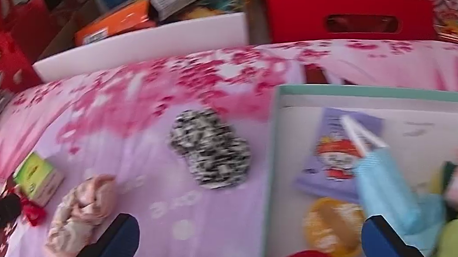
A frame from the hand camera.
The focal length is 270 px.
Is the black-and-white spotted cloth at column 217, row 155 too wide to fit in a gripper that opens to 80 millimeters? Nope.
Please say whether the purple packet appears left or right of the black-and-white spotted cloth at column 217, row 155 in the photo. Right.
